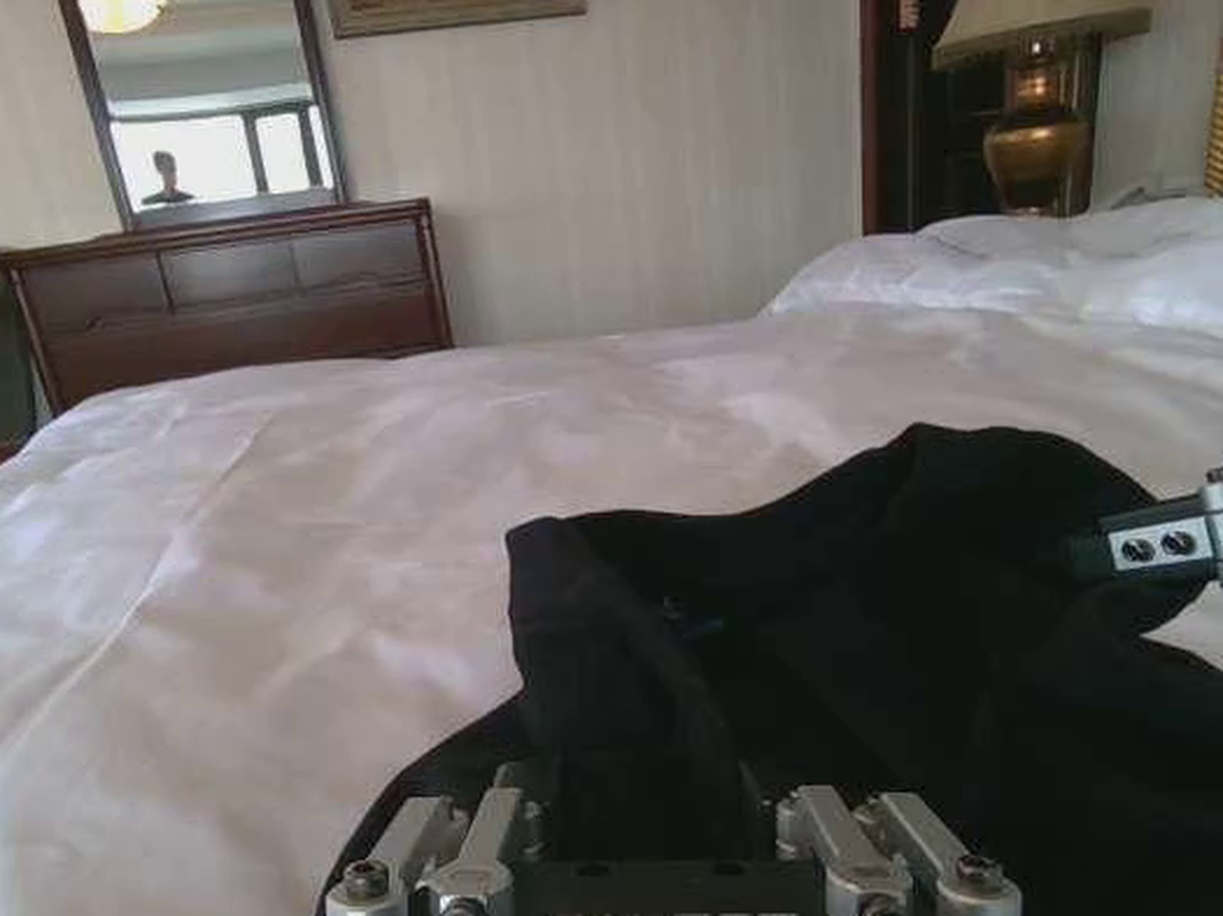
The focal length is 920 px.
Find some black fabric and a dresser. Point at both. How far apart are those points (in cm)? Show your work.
Black fabric: pixel (886, 628), depth ≈ 24.3 cm
Dresser: pixel (338, 280), depth ≈ 257.7 cm
Offset in the image plane ≈ 115.0 cm
Depth offset = 257.7 - 24.3 = 233.4 cm
Total distance = sqrt(offset in the image plane^2 + depth offset^2) = sqrt(115.0^2 + 233.4^2) = 260.2 cm
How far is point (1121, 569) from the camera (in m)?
0.210
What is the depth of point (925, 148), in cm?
307.1
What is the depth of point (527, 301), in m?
3.176
